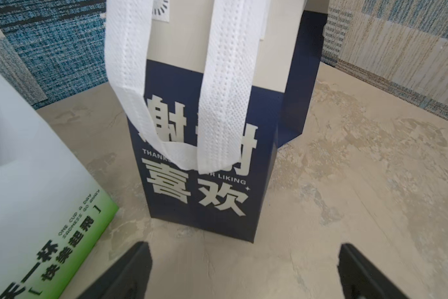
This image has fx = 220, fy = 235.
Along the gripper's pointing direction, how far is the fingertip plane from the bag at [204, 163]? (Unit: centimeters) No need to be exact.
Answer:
5 cm
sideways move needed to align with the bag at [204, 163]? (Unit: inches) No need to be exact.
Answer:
1 in left
